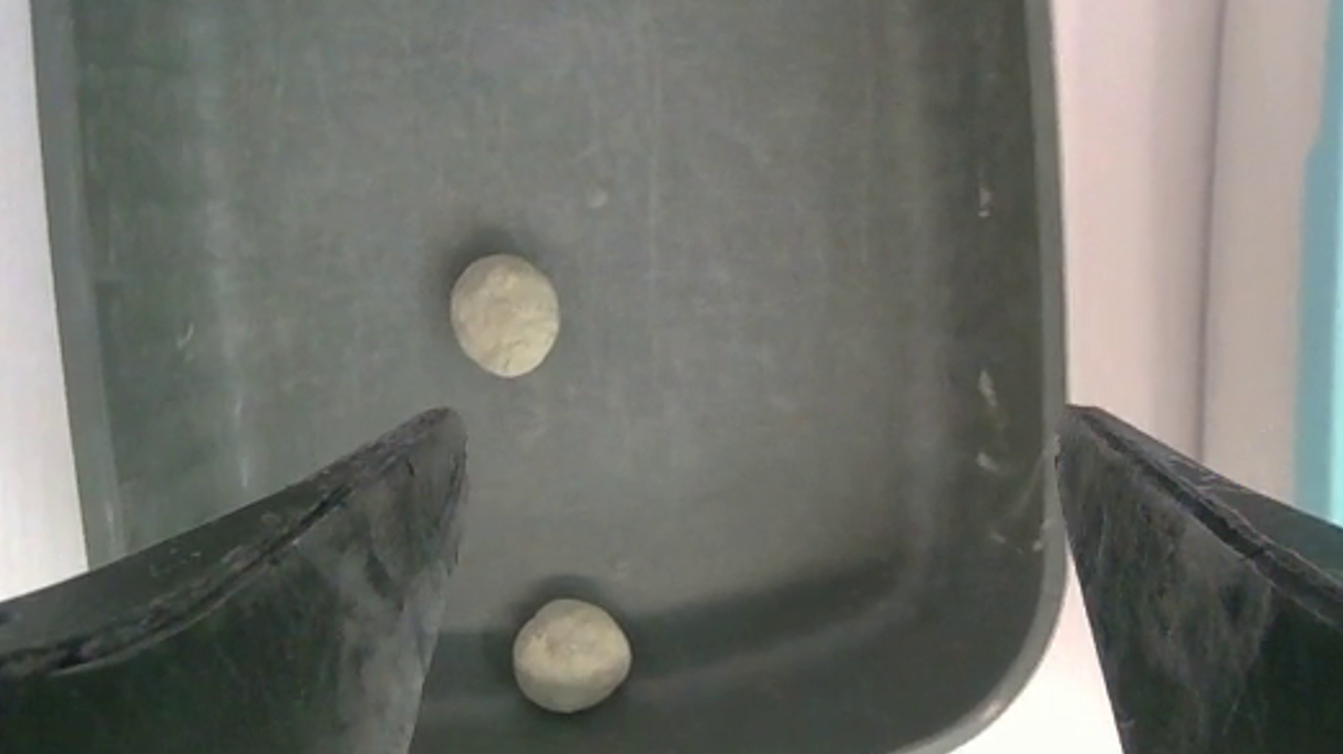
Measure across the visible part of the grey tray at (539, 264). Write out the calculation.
True span ≈ 25.5 cm
Opposite edges: (61, 293), (1055, 234)
Span in the image = √((1055 − 61)² + (293 − 234)²) = 996 px
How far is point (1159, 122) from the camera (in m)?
0.375
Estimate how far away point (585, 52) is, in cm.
31.5
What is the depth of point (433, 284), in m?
0.304
